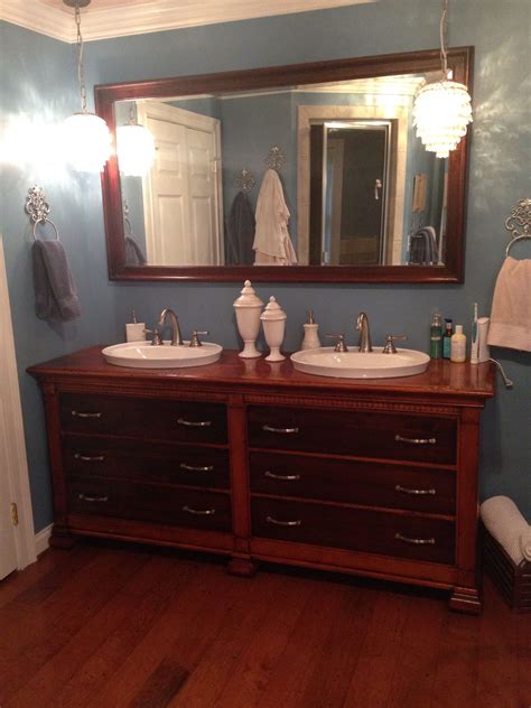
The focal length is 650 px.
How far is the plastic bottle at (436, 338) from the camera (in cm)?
257.6
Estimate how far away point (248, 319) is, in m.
2.67
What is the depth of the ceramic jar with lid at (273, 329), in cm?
262.7
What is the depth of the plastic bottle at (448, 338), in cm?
256.6
